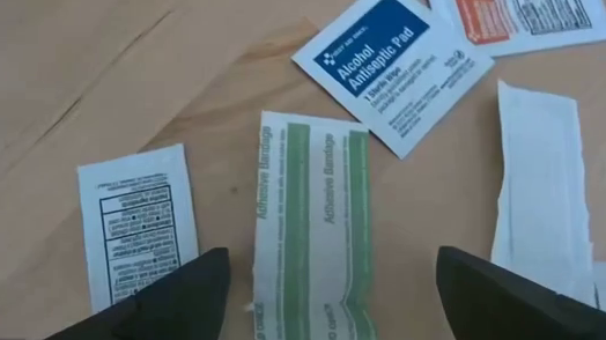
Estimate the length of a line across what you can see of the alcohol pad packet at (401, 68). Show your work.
Physical size ≈ 4.9 cm
Endpoints: (342, 14), (448, 111)
Size in the image = √((448 − 342)² + (111 − 14)²) = 144 px
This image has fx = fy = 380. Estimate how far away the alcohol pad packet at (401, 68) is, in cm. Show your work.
Distance = focal length × physical size / size in the image = 380 × 4.9 / 144 = 12.9 cm
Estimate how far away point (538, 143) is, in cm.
12.4
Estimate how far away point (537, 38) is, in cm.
13.1
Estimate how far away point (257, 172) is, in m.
0.12
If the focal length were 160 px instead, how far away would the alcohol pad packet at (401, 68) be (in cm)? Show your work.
Distance = focal length × physical size / size in the image = 160 × 4.9 / 144 = 5.4 cm
